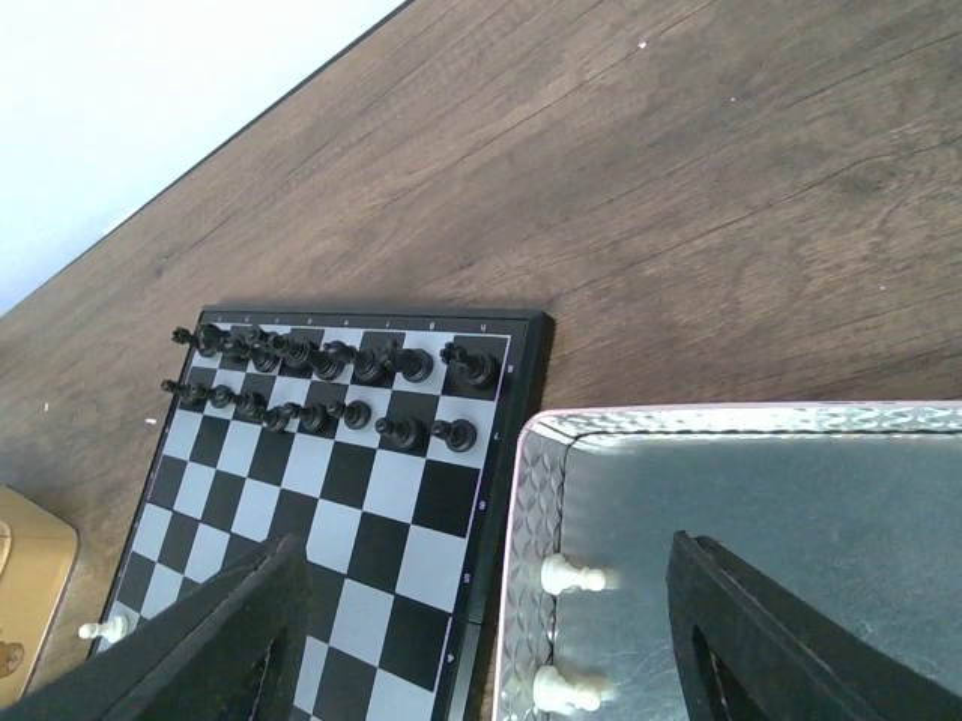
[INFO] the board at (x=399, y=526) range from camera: 0.280 m
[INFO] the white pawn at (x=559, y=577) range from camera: 0.233 m
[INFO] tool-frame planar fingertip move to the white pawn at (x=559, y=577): Right by 0.030 m, down by 0.106 m
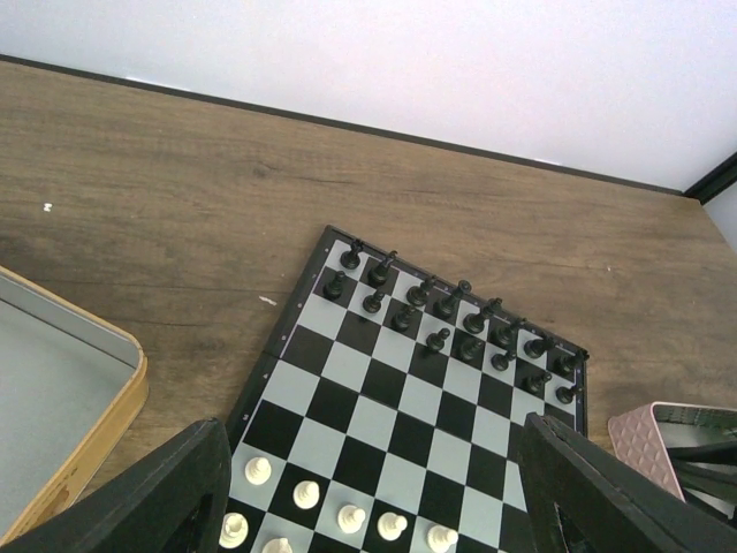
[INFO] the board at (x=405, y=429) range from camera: 0.331 m
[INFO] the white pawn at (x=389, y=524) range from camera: 0.288 m
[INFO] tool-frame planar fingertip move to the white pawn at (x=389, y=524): Right by 0.010 m, down by 0.192 m
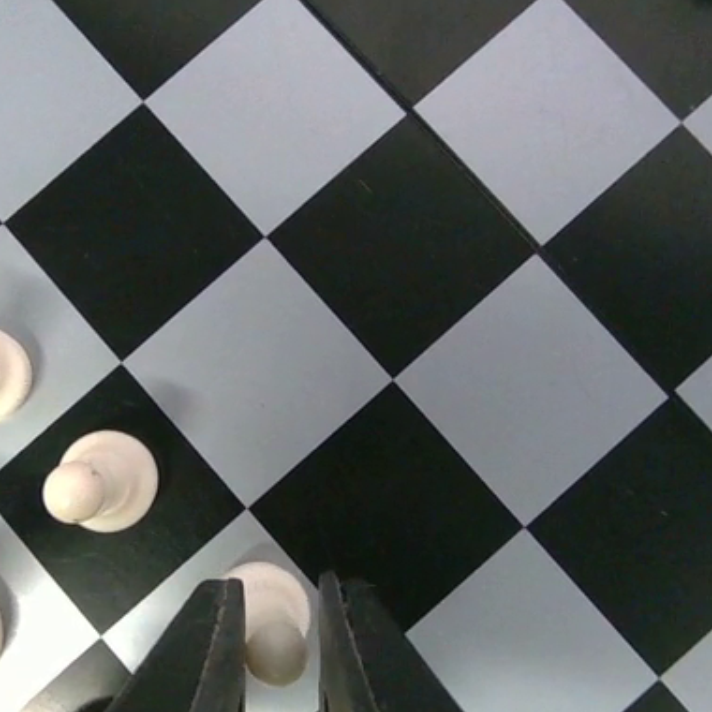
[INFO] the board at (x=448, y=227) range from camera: 0.121 m
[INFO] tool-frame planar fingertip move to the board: Right by 0.028 m, up by 0.040 m
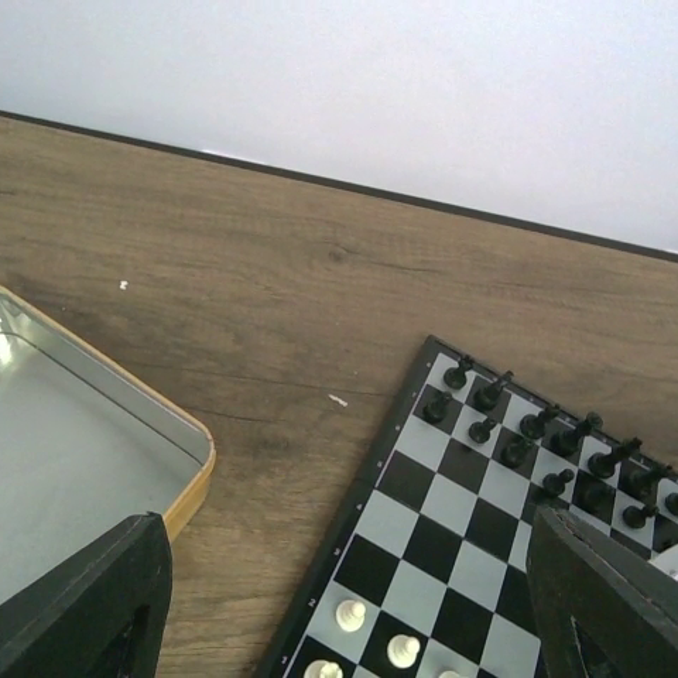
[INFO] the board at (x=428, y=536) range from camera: 0.344 m
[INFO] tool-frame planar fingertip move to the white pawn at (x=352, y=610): Right by 0.002 m, down by 0.186 m
